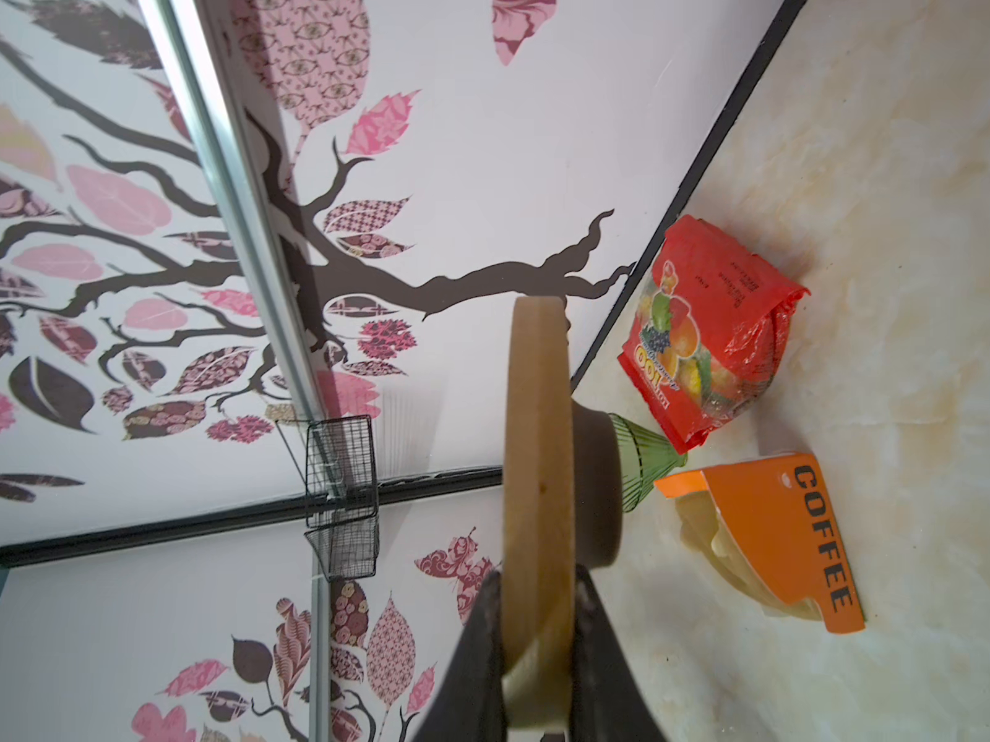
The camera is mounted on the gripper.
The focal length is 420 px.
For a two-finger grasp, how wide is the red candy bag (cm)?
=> Approximately 13.9 cm.
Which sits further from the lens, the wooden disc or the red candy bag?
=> The red candy bag is deeper.
